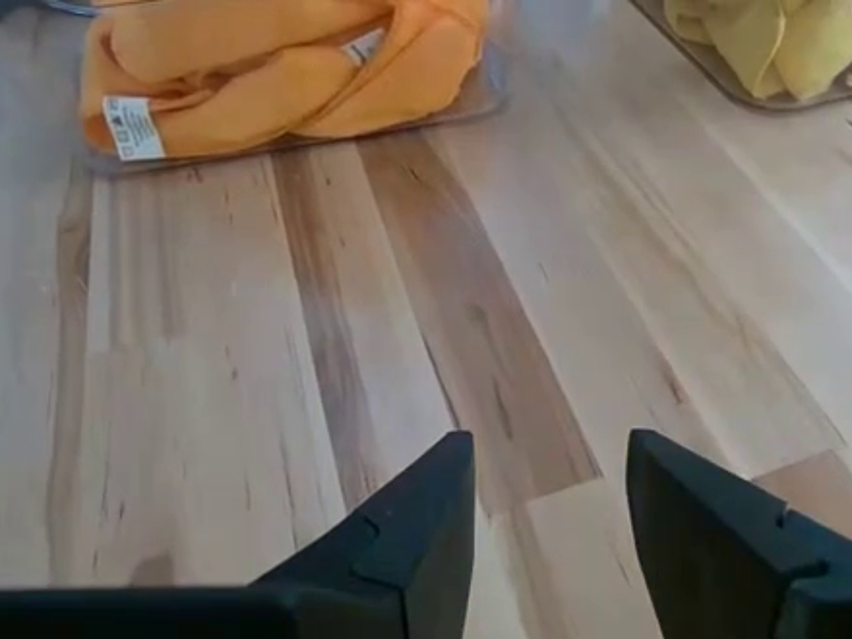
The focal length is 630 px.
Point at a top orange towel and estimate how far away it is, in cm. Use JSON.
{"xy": [252, 70], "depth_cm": 29.8}
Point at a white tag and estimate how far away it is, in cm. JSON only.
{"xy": [136, 138], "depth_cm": 30.7}
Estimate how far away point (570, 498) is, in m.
0.22
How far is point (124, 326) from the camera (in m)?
0.26
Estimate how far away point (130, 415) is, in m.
0.24
